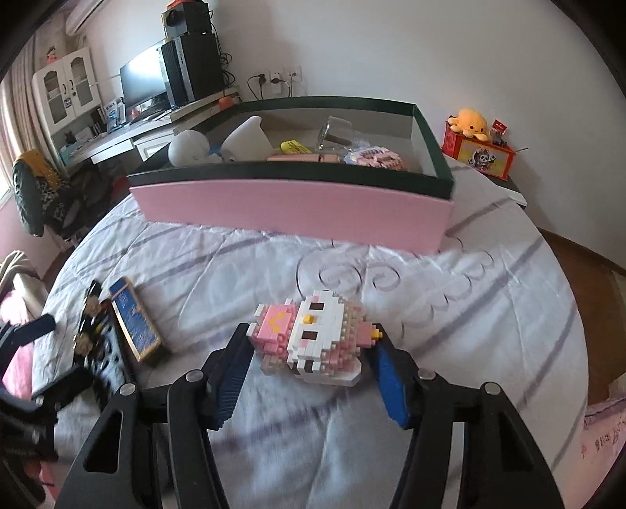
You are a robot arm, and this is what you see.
If I'm looking through this camera, how far away is pixel column 398, row 85? Give it in inches. Digits only.
32.2

If I'm looking through this camera, how far away is pixel column 400, row 289? Give it in inches. Digits only.
5.3

If I'm looking through this camera, how far away is pixel column 482, row 252? Give it in inches. Digits only.
5.7

If I'm looking through this camera, how far away is pixel column 416, row 174? Give it in inches. Digits only.
4.6

If I'm looking through this camera, how far away is pixel column 258, row 188? Give it in inches. Digits only.
5.9

If I'm looking through this camera, how far away is pixel column 104, row 290? Give it in inches. Digits only.
6.0

does pixel column 200, row 104 exceed 20 inches in distance from the camera
Yep

